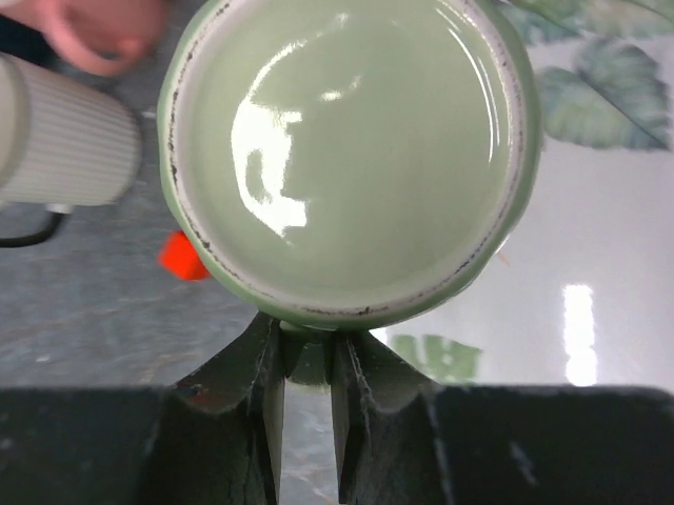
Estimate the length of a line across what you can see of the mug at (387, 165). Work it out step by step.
Physical size ≈ 7.3 cm
Endpoints: (161, 165), (536, 165)
Size in pixels = 536 − 161 = 375 px
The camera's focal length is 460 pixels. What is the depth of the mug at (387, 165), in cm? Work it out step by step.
Depth = focal length × physical size / size in pixels = 460 × 7.3 / 375 = 9.0 cm
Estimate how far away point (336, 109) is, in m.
0.085
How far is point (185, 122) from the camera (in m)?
0.087
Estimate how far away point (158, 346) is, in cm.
33.8
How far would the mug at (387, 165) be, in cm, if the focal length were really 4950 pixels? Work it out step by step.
Depth = focal length × physical size / size in pixels = 4950 × 7.3 / 375 = 96.4 cm
